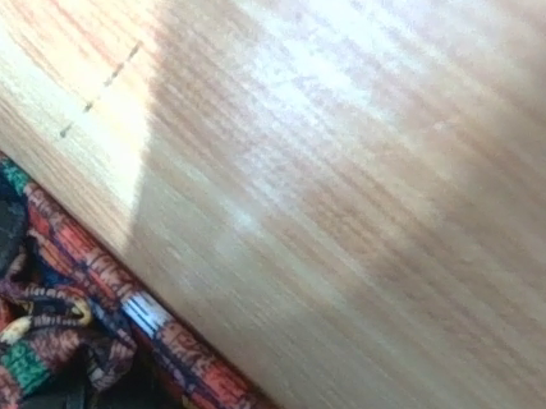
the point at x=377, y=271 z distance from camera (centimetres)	7
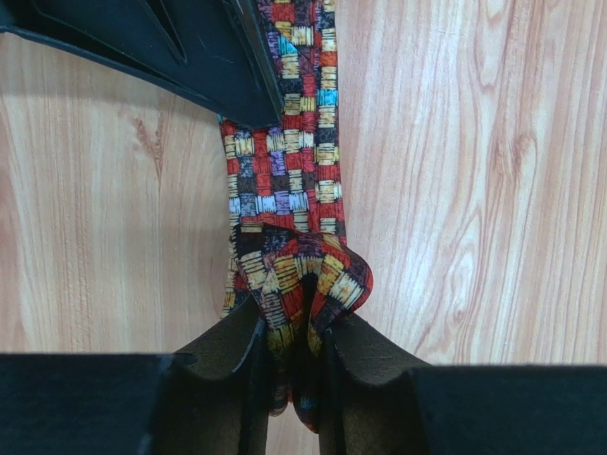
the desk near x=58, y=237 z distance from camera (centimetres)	17
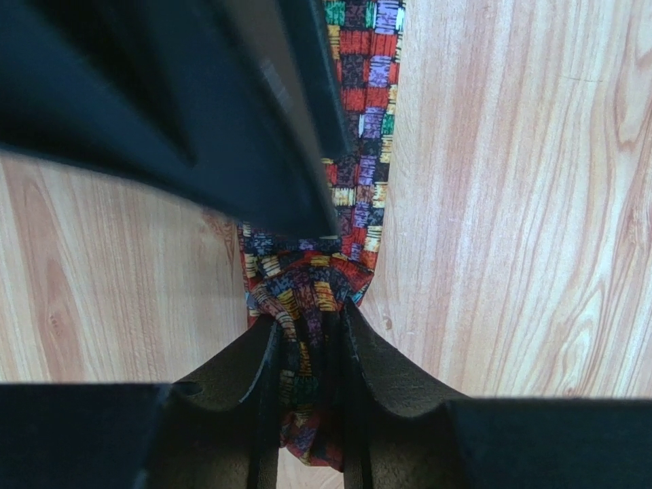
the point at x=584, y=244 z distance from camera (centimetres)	15
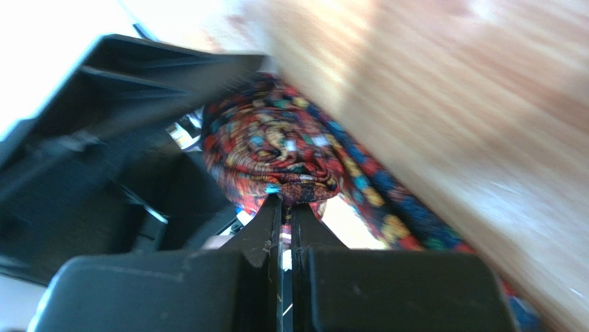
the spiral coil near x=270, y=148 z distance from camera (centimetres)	13
